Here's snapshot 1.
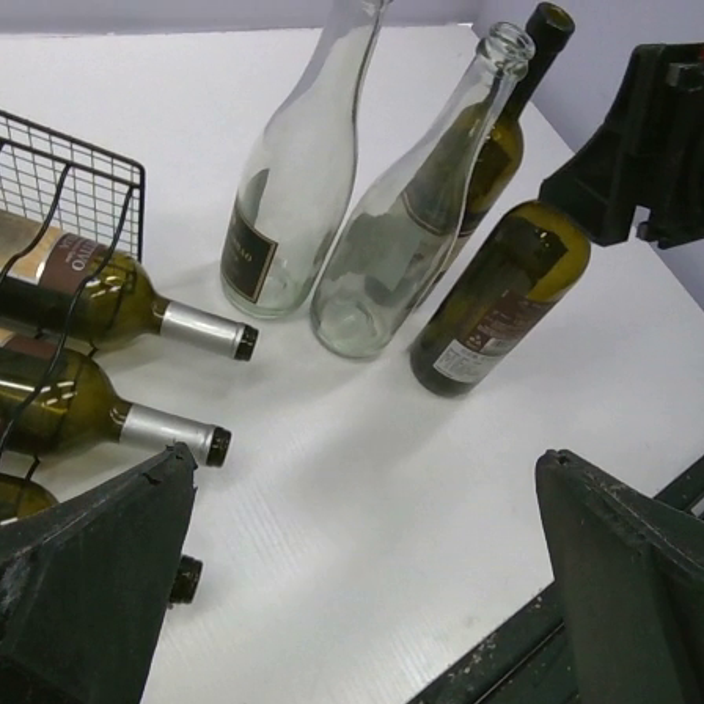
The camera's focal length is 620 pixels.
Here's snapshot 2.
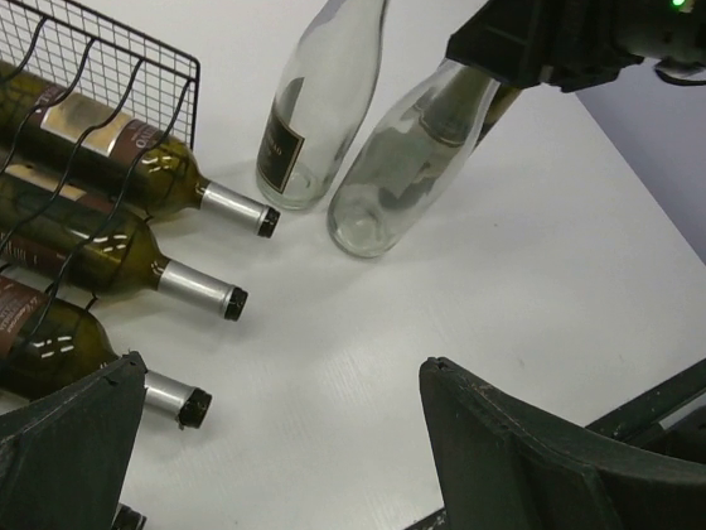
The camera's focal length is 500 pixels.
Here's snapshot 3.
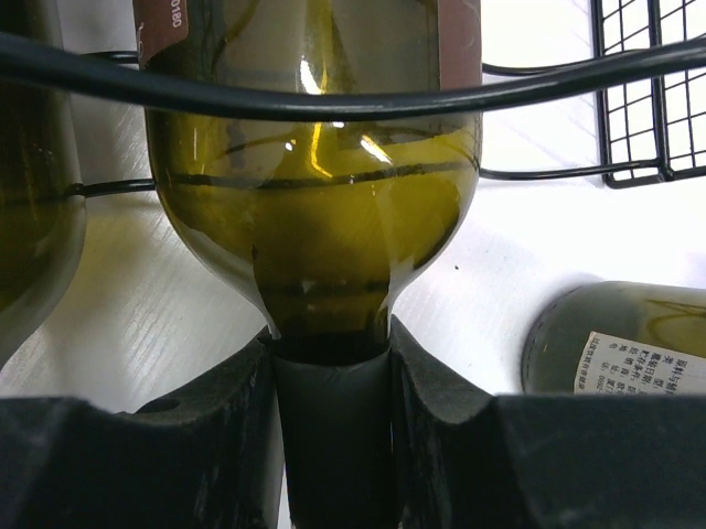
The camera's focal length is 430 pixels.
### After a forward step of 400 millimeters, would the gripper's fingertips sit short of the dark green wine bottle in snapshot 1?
No.

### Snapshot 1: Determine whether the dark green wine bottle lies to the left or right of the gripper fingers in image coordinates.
Right.

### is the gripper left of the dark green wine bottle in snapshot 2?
No.

